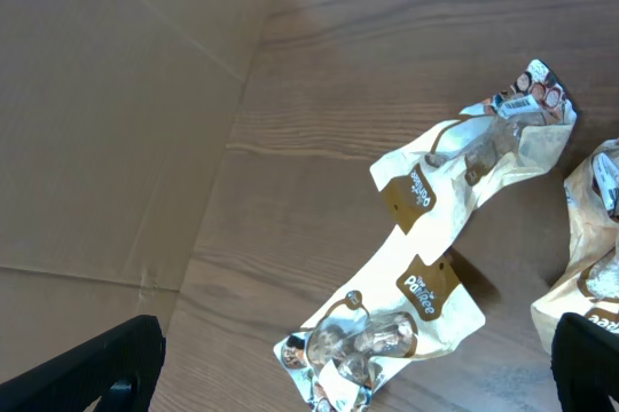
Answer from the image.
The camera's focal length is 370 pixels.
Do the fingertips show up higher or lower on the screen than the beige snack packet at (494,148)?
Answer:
lower
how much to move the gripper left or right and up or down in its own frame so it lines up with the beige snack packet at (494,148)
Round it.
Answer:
right: 16 centimetres and down: 4 centimetres
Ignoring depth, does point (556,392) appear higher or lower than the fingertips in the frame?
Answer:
lower
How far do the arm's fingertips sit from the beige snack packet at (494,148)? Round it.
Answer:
about 35 centimetres
